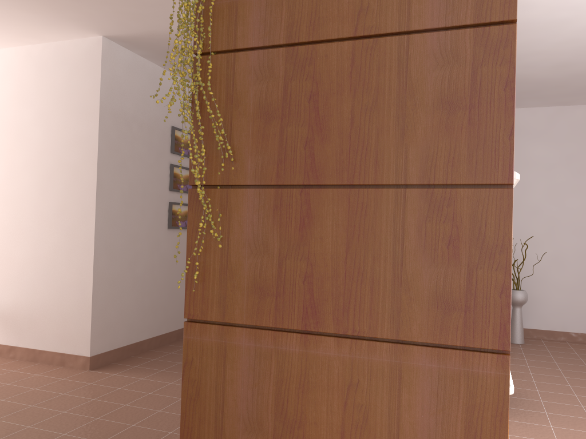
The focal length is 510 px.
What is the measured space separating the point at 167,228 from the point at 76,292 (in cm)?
108

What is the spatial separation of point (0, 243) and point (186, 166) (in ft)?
5.63

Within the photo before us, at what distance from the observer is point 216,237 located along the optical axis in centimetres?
149

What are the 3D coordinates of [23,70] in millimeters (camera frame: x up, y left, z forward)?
(1199, 2158, 4067)

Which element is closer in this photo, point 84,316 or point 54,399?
point 54,399

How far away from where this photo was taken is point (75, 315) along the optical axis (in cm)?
381

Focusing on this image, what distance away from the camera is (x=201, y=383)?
149 cm

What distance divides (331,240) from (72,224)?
305 centimetres

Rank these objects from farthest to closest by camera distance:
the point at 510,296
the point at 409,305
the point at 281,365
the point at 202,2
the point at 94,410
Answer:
the point at 94,410 → the point at 202,2 → the point at 281,365 → the point at 409,305 → the point at 510,296

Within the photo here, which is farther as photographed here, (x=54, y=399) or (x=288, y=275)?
(x=54, y=399)

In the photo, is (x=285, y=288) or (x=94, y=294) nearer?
(x=285, y=288)

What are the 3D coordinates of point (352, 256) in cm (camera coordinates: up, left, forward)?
(-10, -16, 135)

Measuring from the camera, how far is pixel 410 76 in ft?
4.30

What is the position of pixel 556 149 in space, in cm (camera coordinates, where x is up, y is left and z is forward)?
(75, -282, 543)

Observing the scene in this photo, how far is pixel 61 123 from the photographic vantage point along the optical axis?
392cm

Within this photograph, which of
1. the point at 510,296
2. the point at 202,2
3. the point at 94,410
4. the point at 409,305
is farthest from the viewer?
the point at 94,410

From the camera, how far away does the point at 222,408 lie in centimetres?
146

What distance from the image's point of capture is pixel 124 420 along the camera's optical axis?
2.80m

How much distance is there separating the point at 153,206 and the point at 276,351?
3290mm

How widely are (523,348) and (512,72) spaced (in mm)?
4362

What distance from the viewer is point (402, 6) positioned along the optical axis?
4.34ft

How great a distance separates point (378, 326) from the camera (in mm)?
1318

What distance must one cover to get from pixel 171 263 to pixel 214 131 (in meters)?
3.46
